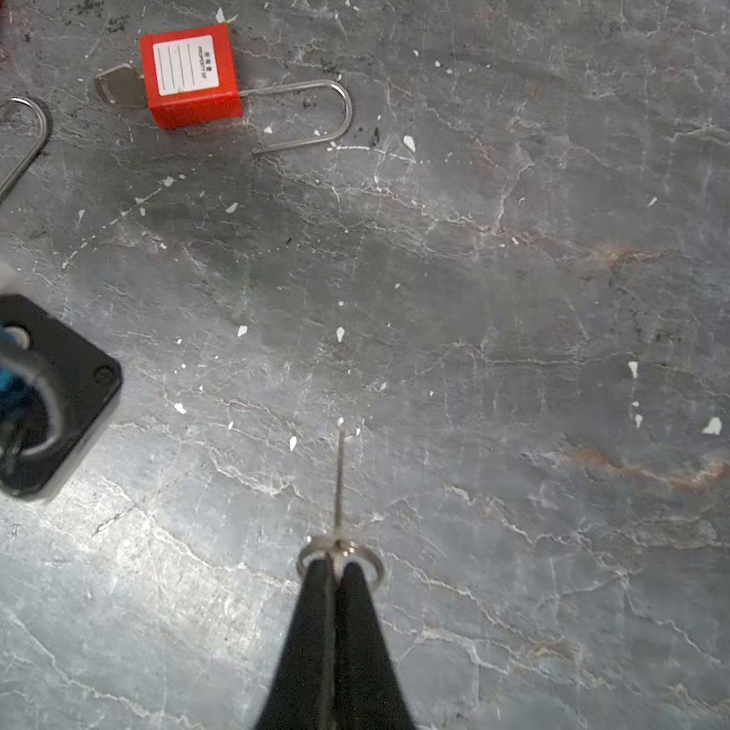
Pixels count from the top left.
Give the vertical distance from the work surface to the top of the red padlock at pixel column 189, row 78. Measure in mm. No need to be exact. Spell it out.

Twenty-one millimetres

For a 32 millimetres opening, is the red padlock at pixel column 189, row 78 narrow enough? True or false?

False

